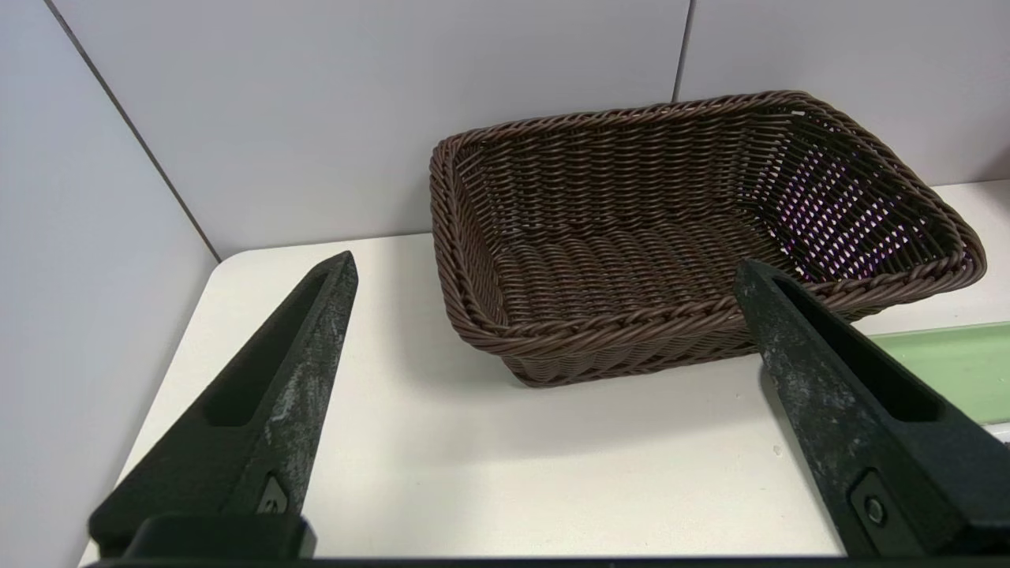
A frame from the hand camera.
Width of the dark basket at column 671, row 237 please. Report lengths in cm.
Around 19.1 centimetres
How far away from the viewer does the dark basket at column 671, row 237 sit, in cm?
Around 41.7 centimetres
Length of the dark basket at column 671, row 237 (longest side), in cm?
Around 29.7 centimetres
